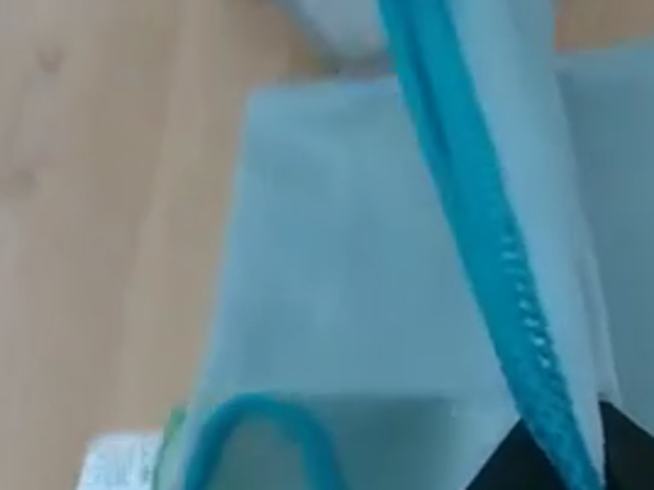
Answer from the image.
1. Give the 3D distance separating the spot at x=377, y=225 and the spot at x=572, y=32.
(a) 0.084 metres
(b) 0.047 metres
a
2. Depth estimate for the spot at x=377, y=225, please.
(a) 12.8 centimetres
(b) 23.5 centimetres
b
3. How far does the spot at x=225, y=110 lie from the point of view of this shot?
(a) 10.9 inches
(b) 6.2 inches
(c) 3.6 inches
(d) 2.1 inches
a
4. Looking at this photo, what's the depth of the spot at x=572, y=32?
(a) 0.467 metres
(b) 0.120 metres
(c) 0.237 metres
c
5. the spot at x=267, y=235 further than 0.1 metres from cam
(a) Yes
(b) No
a
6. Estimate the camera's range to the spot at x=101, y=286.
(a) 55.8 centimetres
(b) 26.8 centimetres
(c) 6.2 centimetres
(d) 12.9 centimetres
b
